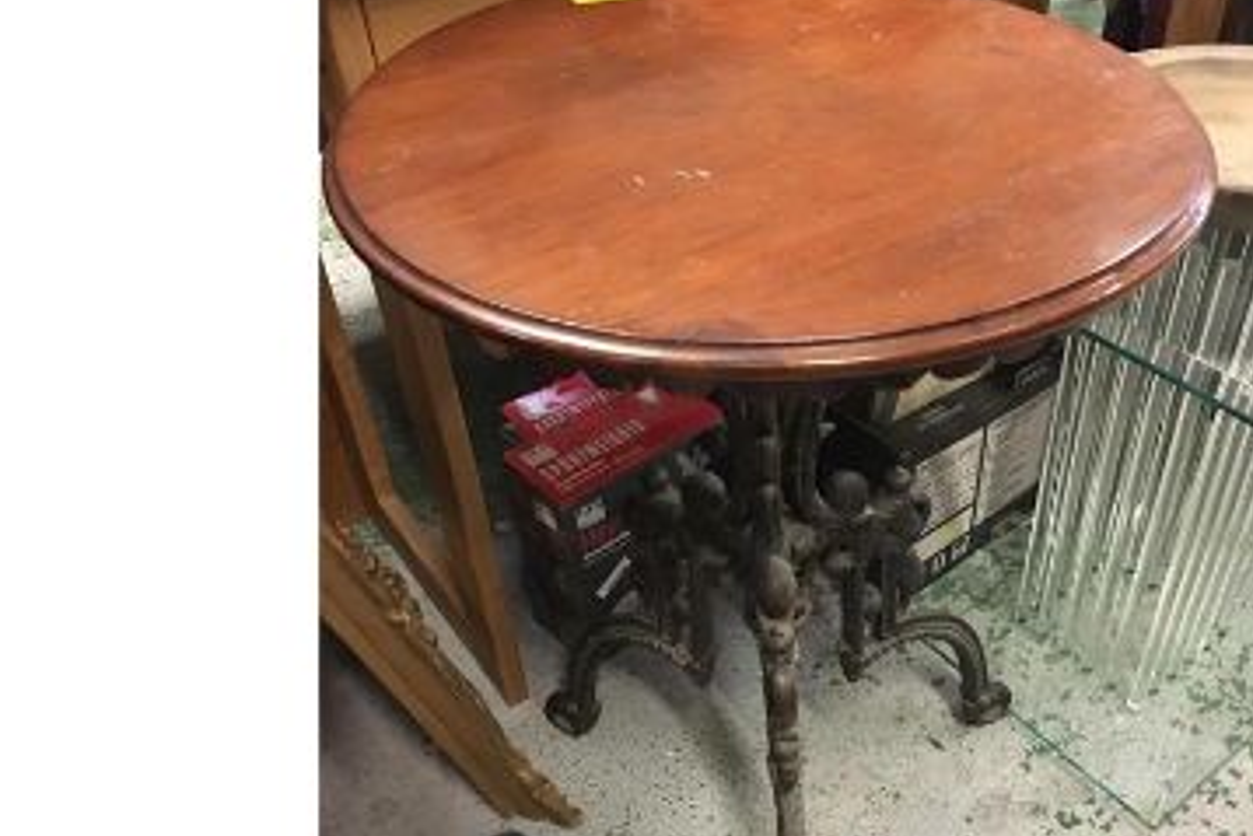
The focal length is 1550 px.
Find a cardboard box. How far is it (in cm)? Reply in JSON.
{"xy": [960, 456], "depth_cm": 156.0}
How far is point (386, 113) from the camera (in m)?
1.02
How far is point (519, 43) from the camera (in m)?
1.10
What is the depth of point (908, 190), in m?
0.96
